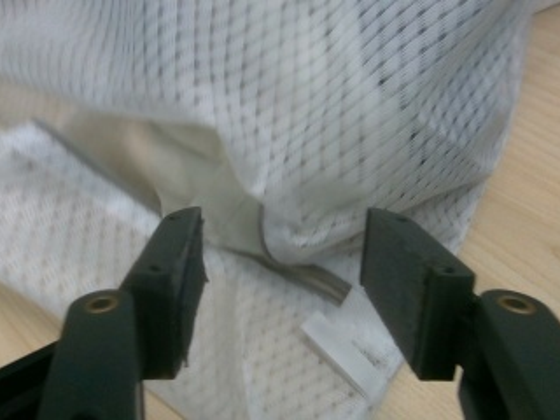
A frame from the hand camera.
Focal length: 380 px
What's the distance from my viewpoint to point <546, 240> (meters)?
Approximately 0.197 m.
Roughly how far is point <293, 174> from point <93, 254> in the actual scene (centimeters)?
Just about 9.6 cm.
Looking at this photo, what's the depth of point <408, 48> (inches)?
Point <408, 48> sits about 5.0 in away.
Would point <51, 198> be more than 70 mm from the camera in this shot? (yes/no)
yes
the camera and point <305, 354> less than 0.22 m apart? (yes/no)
yes
